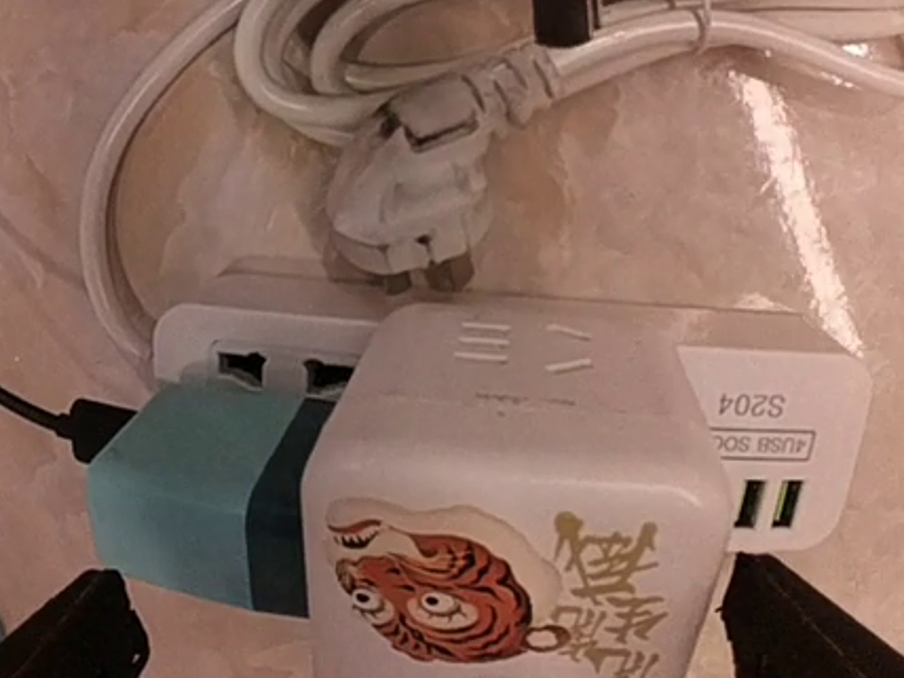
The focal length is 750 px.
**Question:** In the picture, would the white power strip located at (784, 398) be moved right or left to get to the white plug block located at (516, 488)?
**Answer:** left

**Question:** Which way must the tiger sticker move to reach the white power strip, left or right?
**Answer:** right

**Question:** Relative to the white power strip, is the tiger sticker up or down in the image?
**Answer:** down

